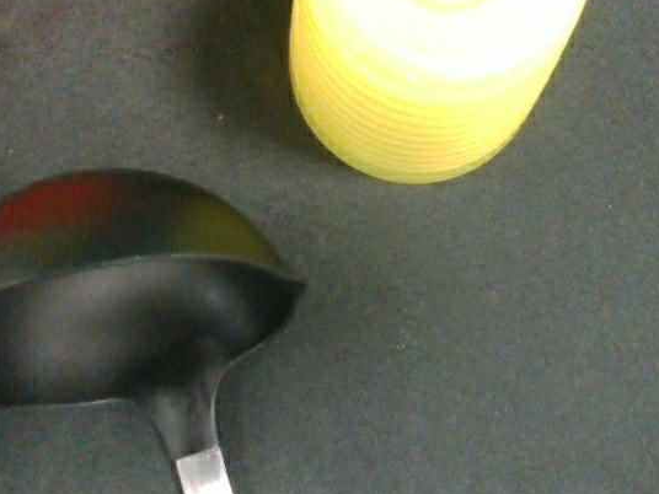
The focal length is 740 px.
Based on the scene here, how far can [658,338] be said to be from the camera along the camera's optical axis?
8.86 inches

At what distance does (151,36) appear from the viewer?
0.232 m

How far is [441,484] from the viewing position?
228 millimetres

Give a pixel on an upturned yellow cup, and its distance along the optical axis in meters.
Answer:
[440,60], 0.149 meters

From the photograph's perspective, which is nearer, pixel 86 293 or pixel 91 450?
pixel 86 293

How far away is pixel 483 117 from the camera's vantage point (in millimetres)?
171

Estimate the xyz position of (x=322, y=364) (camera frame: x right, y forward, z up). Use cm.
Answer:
(-0.2, 22.9, -3.6)

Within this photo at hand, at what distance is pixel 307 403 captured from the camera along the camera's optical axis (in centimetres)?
23.0

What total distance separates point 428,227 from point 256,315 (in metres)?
0.060

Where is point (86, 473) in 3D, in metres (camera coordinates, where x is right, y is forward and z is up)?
(-0.074, 0.232, -0.069)

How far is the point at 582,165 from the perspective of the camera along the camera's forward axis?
226 millimetres

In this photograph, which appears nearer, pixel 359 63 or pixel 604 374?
pixel 359 63

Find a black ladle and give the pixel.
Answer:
[114, 288]

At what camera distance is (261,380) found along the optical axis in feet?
0.755

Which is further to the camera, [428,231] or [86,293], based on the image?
[428,231]

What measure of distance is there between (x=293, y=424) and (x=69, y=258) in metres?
0.104

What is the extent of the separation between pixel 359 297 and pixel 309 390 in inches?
1.27

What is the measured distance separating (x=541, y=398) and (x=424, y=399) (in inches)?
1.39

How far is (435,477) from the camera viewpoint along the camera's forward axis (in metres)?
0.228
